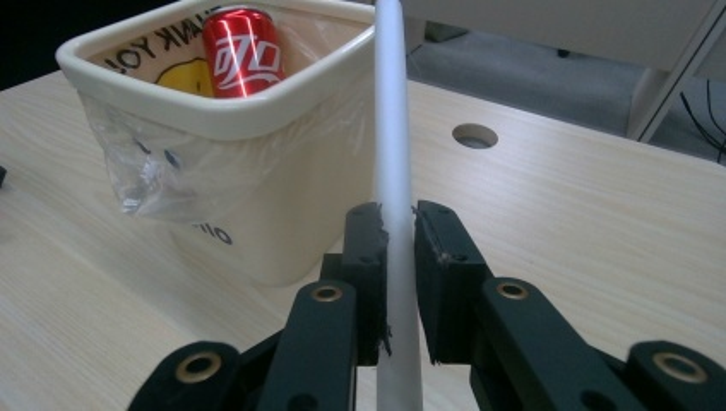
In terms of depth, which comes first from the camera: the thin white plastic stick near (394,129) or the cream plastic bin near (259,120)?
thin white plastic stick
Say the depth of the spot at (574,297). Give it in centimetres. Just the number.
26.9
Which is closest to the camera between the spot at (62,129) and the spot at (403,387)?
spot at (403,387)
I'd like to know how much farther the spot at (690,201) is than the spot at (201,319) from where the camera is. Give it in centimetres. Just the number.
8.9
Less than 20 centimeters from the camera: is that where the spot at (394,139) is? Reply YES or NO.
YES
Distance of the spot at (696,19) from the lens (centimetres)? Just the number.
112.2
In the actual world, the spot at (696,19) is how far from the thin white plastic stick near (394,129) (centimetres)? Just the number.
151.1
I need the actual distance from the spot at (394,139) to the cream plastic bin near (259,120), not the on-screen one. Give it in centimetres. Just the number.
7.6
